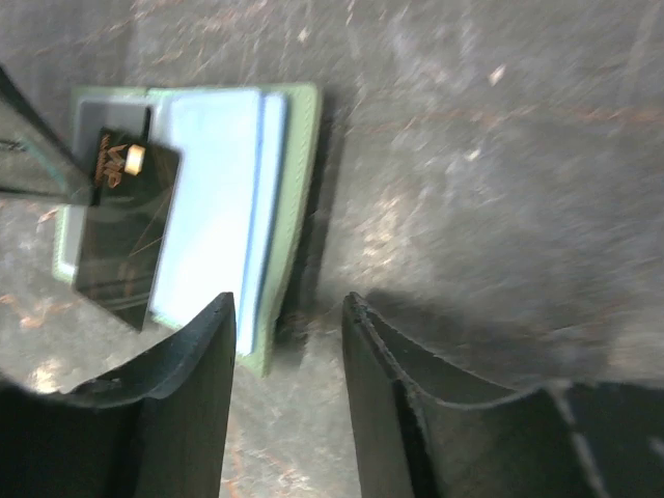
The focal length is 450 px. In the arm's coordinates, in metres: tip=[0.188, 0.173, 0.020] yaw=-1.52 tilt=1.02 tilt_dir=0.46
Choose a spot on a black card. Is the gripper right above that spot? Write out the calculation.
Black card: pixel (135, 171)
Where the gripper would land: (315, 296)
Offset right in the image ≈ -0.086 m
Offset up in the image ≈ 0.053 m
Image right, in the arm's axes = (cos(yaw), sin(yaw)) = (cos(-1.52), sin(-1.52)) = (0.051, -0.999)
Image up, in the arm's axes = (-sin(yaw), cos(yaw)) = (0.999, 0.051)
Move = offset right × image right + offset up × image up = -0.086 × (0.051, -0.999) + 0.053 × (0.999, 0.051) = (0.049, 0.089) m
New position = tip + move = (0.188, 0.173) + (0.049, 0.089) = (0.237, 0.262) m
Distance to move = √(0.049² + 0.089²) = 0.102 m
Lined up (within 0.02 m)? 0.102 ≥ 0.02, so no
